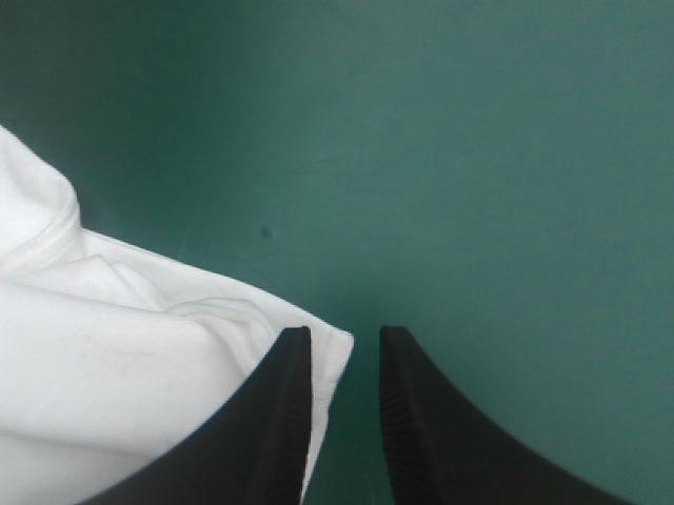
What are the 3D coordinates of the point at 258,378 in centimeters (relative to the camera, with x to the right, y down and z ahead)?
(-1.4, 2.7, 9.4)

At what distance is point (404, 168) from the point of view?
0.21 metres

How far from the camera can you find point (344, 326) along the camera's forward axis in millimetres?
200

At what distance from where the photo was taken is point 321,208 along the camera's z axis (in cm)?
20.9

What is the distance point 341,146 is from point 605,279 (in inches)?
4.47

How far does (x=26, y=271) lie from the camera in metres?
0.18

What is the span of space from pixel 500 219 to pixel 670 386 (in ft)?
0.28

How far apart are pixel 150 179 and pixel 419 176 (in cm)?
10.9

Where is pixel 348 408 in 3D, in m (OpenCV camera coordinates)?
(0.005, 0.068, 0.195)

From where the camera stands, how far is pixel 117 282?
0.18m

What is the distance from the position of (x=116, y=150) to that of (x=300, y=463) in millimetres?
161

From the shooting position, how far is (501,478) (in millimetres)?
64

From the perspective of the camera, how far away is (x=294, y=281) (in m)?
0.20

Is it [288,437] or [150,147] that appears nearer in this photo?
[288,437]

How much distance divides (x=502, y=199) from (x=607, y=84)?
0.06 m

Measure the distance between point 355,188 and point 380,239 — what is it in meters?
0.02

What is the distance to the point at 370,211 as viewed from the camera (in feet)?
0.68

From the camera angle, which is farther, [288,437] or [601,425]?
[601,425]

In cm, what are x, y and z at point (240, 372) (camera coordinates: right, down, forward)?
(-3.1, 4.8, 17.2)

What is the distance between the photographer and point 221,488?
0.06 metres

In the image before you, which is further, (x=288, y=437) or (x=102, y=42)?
(x=102, y=42)
